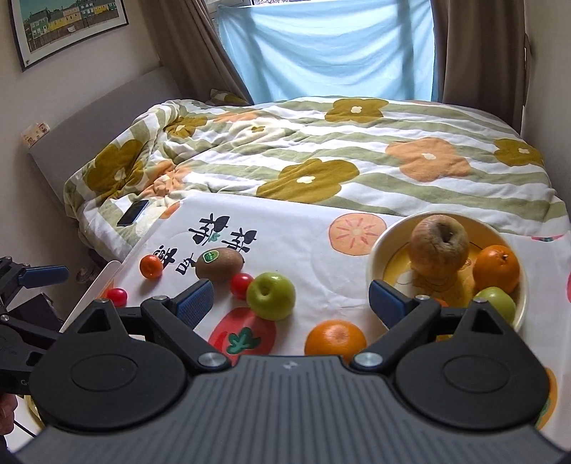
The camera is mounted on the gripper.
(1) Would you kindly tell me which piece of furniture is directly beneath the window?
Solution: The bed
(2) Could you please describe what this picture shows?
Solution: A black robotic gripper reaches over a white table with a printed design, where fruit and vegetables lie loose and in a round bowl, with a flower-patterned bed and a curtained window behind.
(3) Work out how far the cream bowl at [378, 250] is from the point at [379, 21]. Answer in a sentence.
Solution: The vector from the cream bowl at [378, 250] to the point at [379, 21] has a length of 141.2 centimetres.
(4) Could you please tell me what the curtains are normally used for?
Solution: Covering a window
